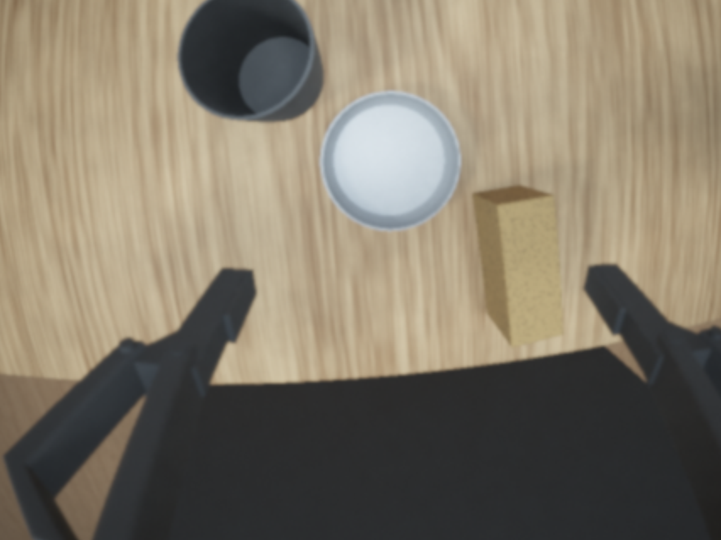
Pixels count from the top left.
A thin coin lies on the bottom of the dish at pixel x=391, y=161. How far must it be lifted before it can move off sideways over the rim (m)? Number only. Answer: 0.016
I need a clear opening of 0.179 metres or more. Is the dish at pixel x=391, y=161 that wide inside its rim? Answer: no
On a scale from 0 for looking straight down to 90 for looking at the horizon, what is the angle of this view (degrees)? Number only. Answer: 16
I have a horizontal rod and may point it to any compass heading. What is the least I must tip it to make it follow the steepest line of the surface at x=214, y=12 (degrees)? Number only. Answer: 89
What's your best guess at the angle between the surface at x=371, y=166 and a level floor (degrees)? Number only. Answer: 0
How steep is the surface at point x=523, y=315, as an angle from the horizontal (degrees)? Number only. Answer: 0
